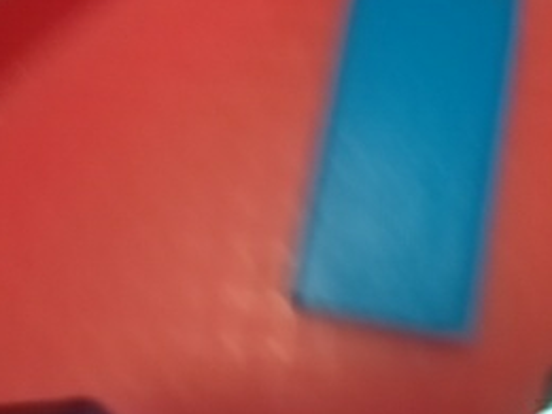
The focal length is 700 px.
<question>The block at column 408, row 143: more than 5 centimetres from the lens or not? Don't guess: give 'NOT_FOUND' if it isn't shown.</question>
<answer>yes</answer>
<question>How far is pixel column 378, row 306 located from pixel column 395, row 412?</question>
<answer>Somewhere around 1.8 centimetres.</answer>
